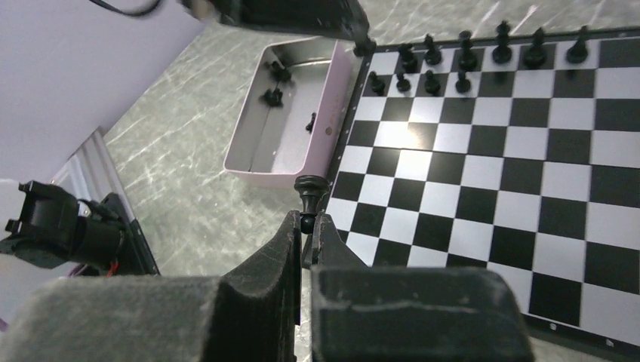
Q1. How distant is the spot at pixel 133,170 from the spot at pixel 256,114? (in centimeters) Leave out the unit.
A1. 27.1

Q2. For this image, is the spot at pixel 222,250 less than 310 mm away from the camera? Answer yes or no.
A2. No.

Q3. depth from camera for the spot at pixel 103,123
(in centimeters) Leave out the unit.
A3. 65.5

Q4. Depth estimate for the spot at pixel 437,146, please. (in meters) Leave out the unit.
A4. 0.325

